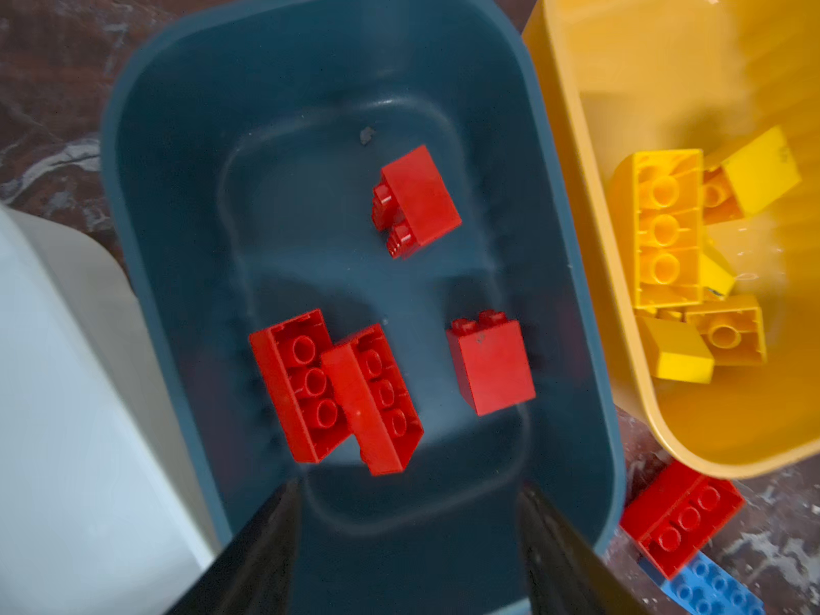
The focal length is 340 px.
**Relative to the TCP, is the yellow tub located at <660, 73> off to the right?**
Yes.

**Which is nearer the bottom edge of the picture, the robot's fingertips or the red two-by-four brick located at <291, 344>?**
The robot's fingertips are nearer the bottom of the picture than the red two-by-four brick located at <291, 344>.

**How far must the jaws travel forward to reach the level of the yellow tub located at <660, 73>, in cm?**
Still 18 centimeters.

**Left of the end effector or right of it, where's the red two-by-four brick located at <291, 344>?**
I'm going with left.

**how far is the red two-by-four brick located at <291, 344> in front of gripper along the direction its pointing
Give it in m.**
Around 0.08 meters to go.

